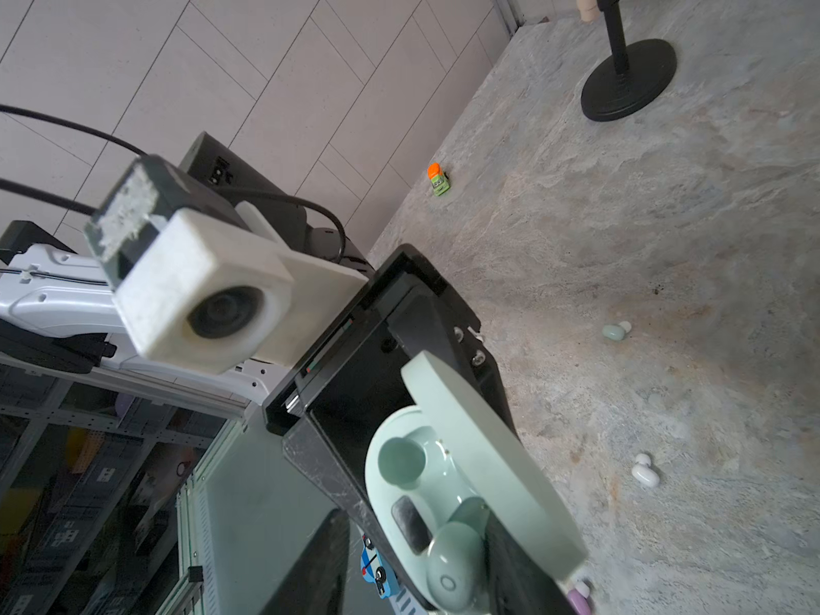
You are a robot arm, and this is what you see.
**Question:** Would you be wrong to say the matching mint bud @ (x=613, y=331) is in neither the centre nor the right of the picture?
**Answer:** Yes.

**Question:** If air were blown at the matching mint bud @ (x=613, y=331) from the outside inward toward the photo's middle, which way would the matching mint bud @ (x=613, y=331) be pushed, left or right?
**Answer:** Left.

